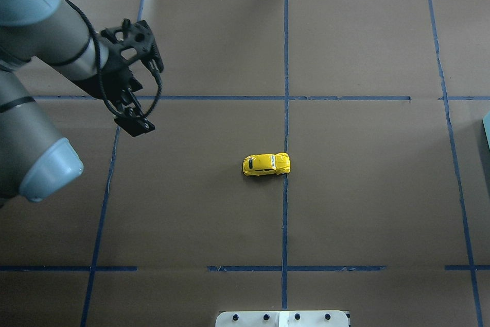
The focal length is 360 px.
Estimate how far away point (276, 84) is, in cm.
91.2
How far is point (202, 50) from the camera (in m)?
0.942
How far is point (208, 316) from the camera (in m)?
0.722
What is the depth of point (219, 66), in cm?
93.2
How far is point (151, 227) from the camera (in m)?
0.785
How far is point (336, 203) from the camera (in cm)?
80.3
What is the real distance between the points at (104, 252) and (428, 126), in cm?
78.6
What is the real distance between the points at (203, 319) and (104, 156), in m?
0.428
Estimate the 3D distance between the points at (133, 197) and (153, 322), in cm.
26.1
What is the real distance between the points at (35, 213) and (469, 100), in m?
1.043
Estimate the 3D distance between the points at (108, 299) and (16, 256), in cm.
22.5
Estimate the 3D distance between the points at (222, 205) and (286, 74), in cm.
36.6
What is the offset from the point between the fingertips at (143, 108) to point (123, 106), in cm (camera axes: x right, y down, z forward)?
1.4, 0.7, -10.9
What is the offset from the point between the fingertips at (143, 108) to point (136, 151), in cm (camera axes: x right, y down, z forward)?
-8.8, 8.6, 17.1
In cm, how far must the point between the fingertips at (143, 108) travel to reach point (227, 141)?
22.8
